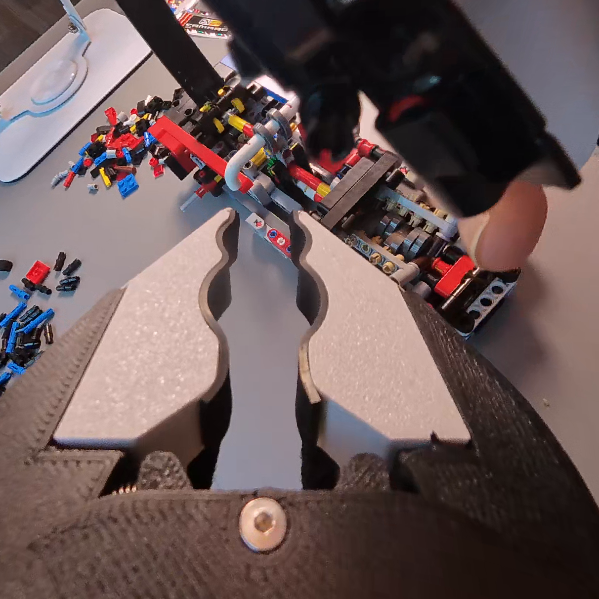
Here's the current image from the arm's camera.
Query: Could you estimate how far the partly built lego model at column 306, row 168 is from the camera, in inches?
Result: Around 10 inches.
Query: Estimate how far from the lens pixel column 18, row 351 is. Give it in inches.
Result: Pixel column 18, row 351 sits about 11 inches away.
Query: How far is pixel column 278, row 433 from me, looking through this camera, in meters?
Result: Depth: 0.22 meters.
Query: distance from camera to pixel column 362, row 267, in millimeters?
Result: Pixel column 362, row 267 sits about 106 millimeters away.
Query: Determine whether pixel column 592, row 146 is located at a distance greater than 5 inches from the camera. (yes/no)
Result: no
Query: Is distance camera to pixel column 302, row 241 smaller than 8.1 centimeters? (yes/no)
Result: no
